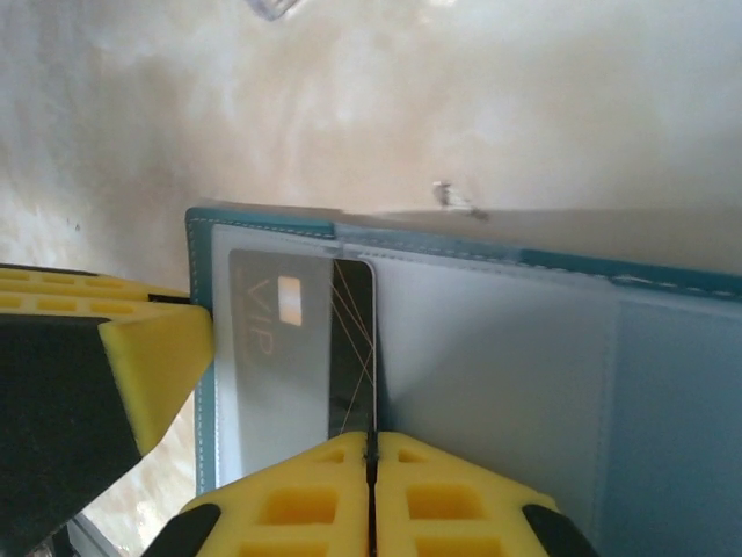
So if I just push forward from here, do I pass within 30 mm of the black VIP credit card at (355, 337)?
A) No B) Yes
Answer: B
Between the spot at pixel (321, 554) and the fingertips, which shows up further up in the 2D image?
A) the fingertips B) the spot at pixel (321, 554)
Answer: A
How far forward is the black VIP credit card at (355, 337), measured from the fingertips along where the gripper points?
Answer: 0.019 m
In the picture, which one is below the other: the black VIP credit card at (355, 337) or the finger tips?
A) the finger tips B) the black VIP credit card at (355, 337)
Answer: A
